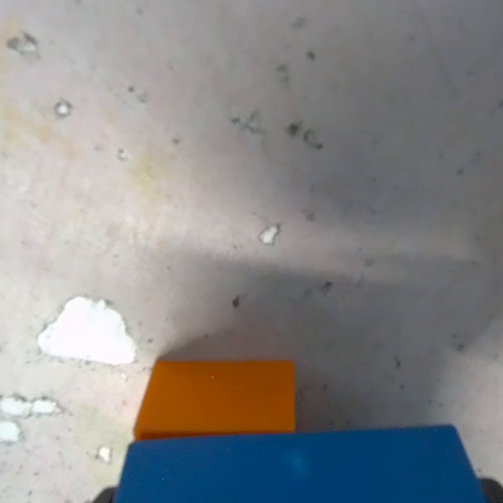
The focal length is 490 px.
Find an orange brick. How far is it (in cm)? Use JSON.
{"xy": [199, 396], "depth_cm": 10.5}
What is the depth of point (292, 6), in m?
0.08
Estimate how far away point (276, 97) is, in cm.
9.1
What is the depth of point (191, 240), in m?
0.10
